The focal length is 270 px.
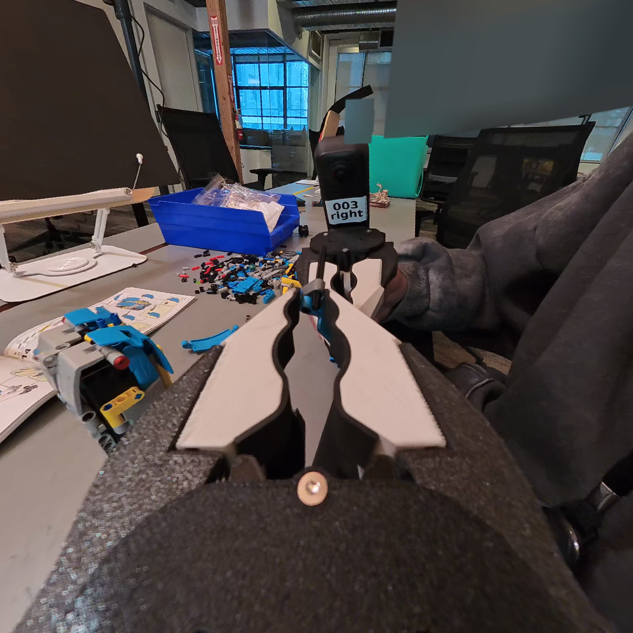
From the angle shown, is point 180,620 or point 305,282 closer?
point 180,620

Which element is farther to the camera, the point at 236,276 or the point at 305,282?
the point at 236,276

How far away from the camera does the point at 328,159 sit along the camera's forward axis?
21.9cm

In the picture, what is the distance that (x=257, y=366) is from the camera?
85mm

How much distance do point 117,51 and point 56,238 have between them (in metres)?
2.37

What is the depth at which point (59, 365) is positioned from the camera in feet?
0.53

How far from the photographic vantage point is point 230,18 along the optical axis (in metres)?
4.30

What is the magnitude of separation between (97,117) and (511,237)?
671mm

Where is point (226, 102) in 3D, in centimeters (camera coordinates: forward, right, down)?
(370.5, -125.8, -298.7)

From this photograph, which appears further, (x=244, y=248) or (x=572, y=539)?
(x=244, y=248)

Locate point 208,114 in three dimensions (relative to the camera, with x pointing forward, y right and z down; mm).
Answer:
(1630, -663, -1239)

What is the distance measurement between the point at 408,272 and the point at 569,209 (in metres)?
0.16

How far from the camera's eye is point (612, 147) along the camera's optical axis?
168.77 inches

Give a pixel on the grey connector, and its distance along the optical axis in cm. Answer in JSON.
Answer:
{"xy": [316, 284], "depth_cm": 14.3}

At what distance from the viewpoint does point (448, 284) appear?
333 mm

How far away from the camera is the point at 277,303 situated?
0.385 feet

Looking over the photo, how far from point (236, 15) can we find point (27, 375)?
640.9 centimetres

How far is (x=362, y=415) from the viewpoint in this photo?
0.07m
